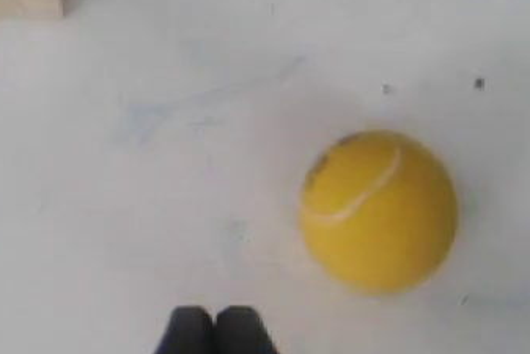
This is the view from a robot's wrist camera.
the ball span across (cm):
6
